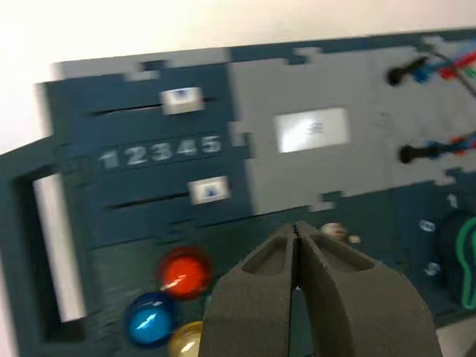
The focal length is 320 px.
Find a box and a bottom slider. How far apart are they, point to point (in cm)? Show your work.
Box: at (309, 96), depth ≈ 21.4 cm
Bottom slider: at (209, 191), depth ≈ 19.7 cm
Offset across the image ≈ 8.9 cm
Depth offset = 21.4 - 19.7 = 1.7 cm
Distance = √(offset across the image² + depth offset²) = √(8.9² + 1.7²) = 9.1 cm
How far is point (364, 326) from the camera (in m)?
0.069
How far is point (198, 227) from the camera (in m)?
0.196
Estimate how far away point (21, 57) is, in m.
0.215
